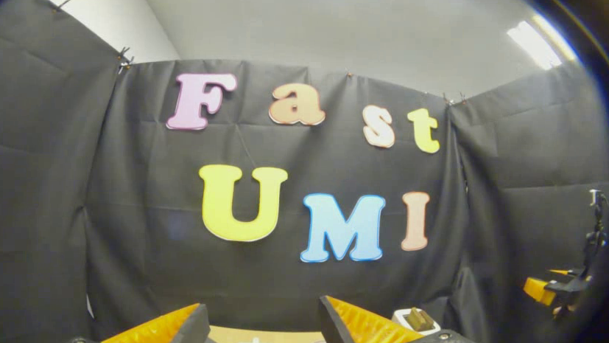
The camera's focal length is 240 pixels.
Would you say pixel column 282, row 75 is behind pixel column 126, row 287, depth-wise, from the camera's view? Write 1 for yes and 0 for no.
1
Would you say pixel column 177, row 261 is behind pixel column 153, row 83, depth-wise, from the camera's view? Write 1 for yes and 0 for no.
0
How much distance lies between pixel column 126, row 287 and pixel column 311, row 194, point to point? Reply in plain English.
The distance of pixel column 126, row 287 from pixel column 311, row 194 is about 1060 millimeters.
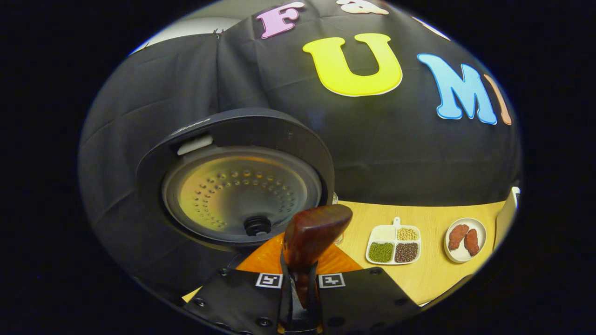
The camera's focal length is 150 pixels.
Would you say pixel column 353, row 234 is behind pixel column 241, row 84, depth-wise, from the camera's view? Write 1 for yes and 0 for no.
0
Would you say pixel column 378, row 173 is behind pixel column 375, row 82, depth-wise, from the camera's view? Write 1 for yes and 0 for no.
1
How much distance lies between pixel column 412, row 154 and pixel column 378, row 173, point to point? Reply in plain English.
The distance of pixel column 412, row 154 from pixel column 378, row 173 is about 149 millimeters.
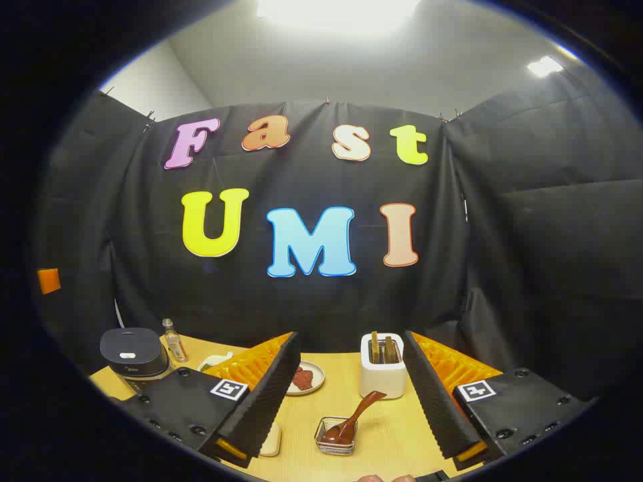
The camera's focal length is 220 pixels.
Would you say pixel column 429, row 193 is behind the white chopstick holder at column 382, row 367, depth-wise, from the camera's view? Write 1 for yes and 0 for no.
1
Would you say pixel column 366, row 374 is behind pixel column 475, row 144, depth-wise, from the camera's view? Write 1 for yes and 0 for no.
0
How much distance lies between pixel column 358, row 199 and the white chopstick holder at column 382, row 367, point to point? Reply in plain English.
The distance of pixel column 358, row 199 from the white chopstick holder at column 382, row 367 is about 721 millimeters.
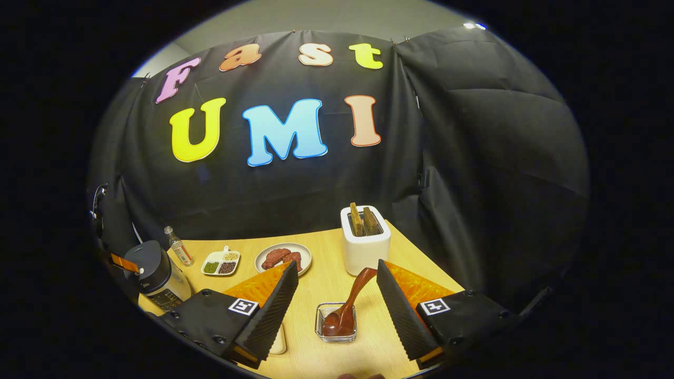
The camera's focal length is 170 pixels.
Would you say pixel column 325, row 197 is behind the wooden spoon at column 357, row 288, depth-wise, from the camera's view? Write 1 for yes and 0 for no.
1
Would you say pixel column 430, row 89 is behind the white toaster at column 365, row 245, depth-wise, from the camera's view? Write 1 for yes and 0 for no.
1
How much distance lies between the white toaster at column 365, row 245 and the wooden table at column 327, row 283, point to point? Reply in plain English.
The distance of the white toaster at column 365, row 245 from the wooden table at column 327, row 283 is about 176 millimeters.
